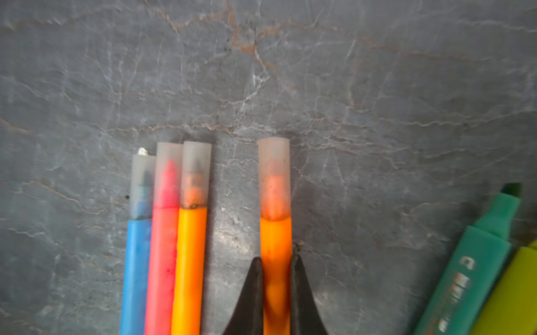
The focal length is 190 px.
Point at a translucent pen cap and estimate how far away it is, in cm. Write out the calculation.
Pixel: (196, 156)
Endpoints: (193, 208), (197, 142)
Apparent size = sqrt((197 - 193)^2 + (208 - 142)^2) = 66 px
Actual size: about 3.5 cm
Depth = focal length * actual size / apparent size = 190 * 3.5 / 66 = 10.1 cm
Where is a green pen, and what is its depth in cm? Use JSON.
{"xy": [474, 267], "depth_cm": 9.0}
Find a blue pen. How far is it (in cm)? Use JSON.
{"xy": [142, 177], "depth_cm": 11.1}
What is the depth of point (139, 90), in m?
0.124
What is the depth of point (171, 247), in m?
0.108
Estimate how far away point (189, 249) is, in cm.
10.5
